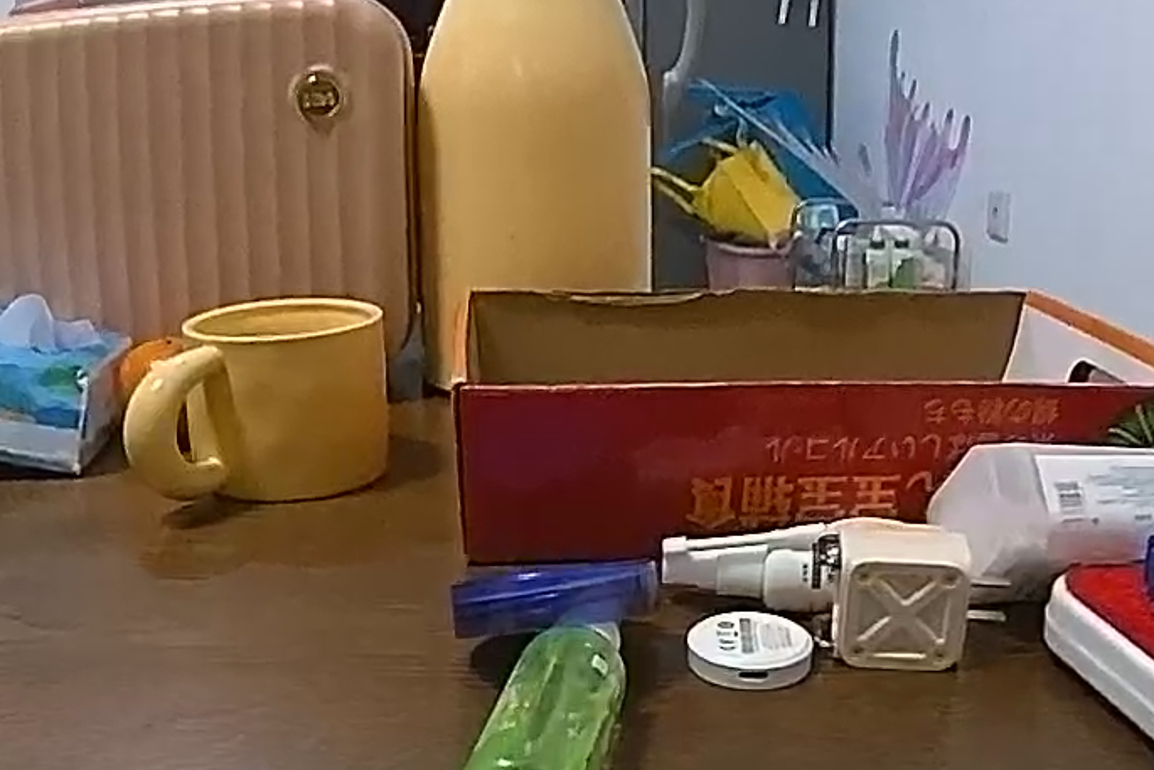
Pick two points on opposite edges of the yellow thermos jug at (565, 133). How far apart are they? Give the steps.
Real size ≈ 13.5 cm
Edges: (421, 118), (652, 142)
Apparent size = √((652 - 421)² + (142 - 118)²) = 232 px
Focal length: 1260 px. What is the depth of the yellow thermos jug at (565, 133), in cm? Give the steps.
Depth = focal length × real size / apparent size = 1260 × 13.5 / 232 = 73.3 cm
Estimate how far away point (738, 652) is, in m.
0.40
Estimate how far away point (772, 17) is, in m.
3.08
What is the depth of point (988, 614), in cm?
41.7
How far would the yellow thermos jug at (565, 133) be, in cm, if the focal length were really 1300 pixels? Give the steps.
Depth = focal length × real size / apparent size = 1300 × 13.5 / 232 = 75.6 cm
